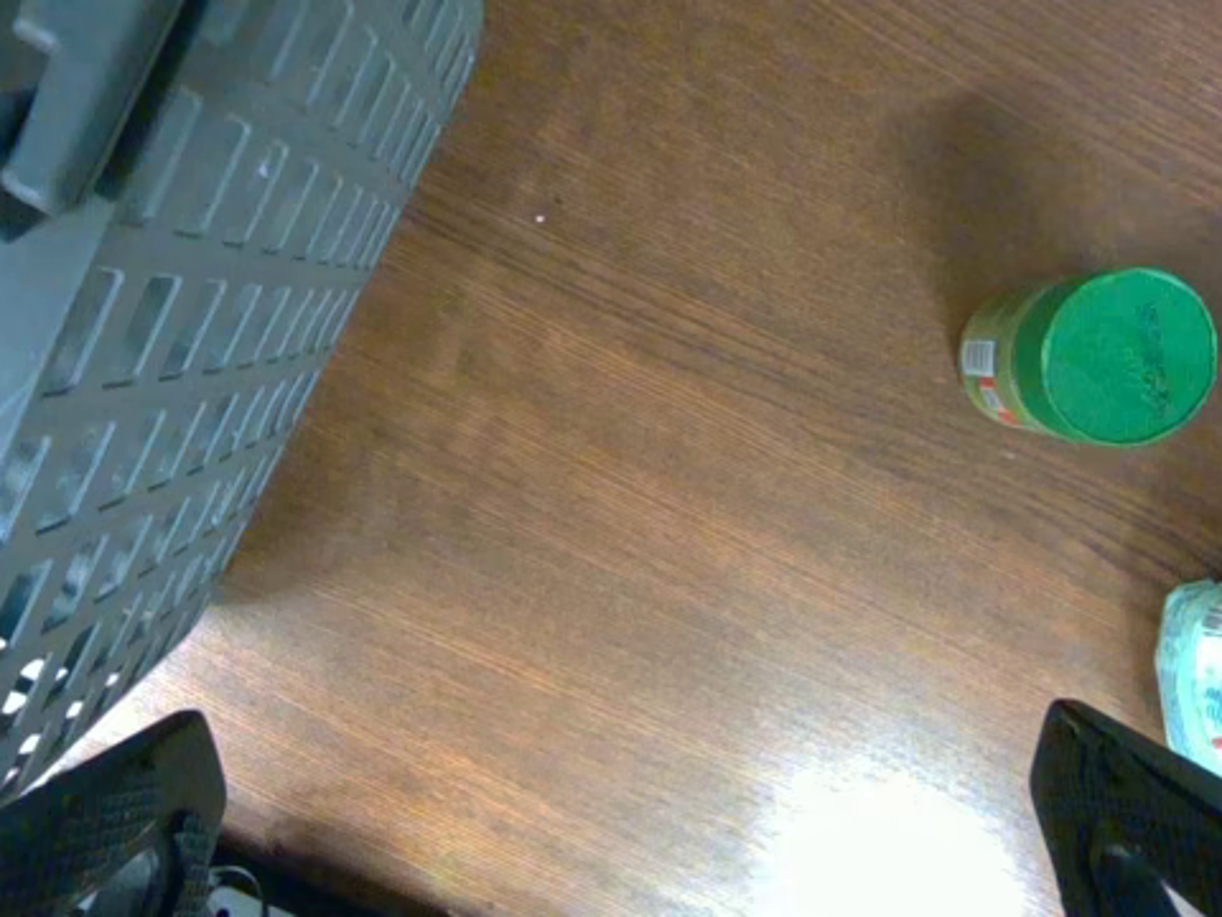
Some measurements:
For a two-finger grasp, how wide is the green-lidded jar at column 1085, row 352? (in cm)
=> 6.0 cm
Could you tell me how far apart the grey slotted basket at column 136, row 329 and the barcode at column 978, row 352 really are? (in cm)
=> 31.6 cm
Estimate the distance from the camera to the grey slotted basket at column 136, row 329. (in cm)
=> 18.2 cm
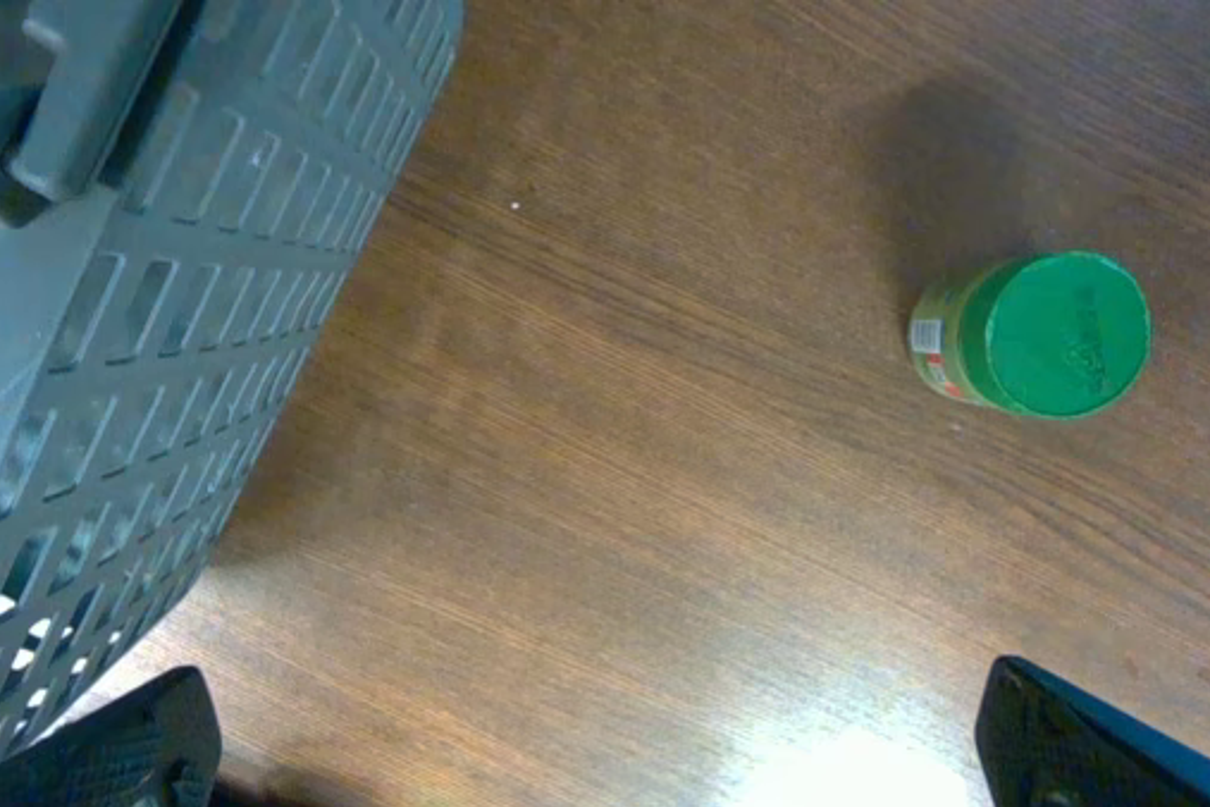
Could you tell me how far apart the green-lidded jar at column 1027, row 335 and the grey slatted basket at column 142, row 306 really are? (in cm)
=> 30.2 cm
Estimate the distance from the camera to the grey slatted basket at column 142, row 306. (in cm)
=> 18.3 cm
